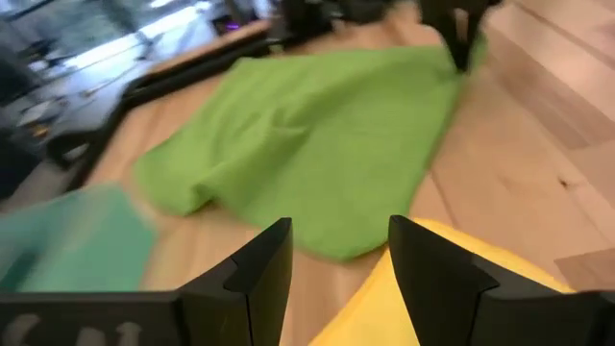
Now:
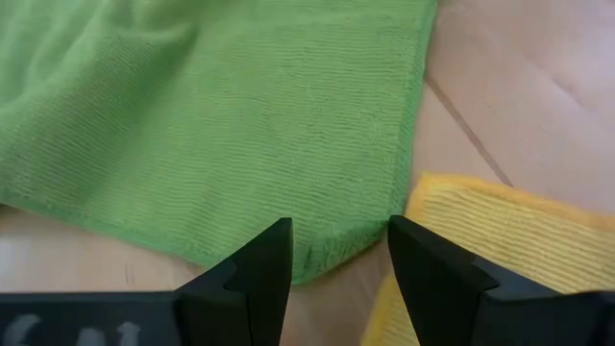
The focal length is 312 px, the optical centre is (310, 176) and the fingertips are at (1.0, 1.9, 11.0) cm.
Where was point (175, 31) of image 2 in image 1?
[301, 129]
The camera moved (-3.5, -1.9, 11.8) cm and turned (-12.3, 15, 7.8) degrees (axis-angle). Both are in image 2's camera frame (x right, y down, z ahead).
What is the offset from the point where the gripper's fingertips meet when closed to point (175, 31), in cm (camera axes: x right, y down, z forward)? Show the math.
Same point in image 1: (301, 129)
Lens distortion: small, but the shift is too small to rely on once the turn is undone
Depth by eye ≈ 17.6 cm
Right of the camera = (x − centre x) × depth / focal length = (175 − 310) × 17.6 / 312 = -7.6 cm
Down from the camera = (y − centre y) × depth / focal length = (31 − 176) × 17.6 / 312 = -8.2 cm
Offset = (right, down, depth) − fingertips = (-7.6, -8.2, 17.6) − (1.0, 1.9, 11.0) = (-8.6, -10.1, 6.6) cm
Would the fingertips close on that exact spot? no
